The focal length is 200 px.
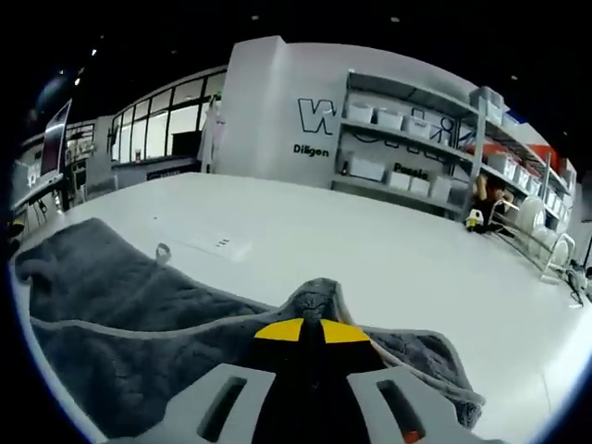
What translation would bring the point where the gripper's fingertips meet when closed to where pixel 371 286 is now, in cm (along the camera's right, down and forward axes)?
(7.2, 1.6, 10.8)

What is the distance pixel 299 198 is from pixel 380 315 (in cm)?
47.8

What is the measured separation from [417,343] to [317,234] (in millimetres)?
261

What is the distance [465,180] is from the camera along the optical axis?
6.171 feet

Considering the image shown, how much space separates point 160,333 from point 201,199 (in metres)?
0.444

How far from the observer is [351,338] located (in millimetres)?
86

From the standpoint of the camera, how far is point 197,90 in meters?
2.638

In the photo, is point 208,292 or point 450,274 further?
point 450,274

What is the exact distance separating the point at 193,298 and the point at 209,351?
0.068m

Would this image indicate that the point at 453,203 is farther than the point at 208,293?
Yes

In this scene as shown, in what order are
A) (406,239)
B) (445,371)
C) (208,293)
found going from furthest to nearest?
(406,239) > (208,293) > (445,371)

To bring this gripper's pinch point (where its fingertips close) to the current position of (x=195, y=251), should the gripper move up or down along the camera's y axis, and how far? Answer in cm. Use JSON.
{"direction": "up", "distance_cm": 2.6}

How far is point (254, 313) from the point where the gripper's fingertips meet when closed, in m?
0.075

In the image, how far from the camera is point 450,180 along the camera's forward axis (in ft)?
5.559

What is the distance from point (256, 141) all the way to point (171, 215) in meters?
2.263

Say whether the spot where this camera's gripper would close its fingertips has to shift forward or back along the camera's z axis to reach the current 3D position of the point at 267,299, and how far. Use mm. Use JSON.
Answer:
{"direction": "forward", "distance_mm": 67}

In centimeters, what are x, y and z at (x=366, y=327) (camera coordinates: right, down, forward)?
(5.9, 9.5, 16.9)

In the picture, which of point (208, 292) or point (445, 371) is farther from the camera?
point (208, 292)

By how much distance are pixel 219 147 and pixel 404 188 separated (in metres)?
2.377

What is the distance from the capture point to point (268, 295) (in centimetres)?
20.0

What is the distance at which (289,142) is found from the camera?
2326 millimetres

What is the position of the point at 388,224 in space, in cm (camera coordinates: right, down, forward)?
(21.8, -1.8, 49.2)

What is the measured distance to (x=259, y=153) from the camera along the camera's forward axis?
2360 mm

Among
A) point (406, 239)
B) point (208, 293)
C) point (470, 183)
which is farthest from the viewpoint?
point (470, 183)

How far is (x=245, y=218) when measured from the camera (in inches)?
15.59

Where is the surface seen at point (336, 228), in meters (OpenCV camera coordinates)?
(0.063, -0.004, 0.408)

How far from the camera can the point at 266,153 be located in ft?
7.767
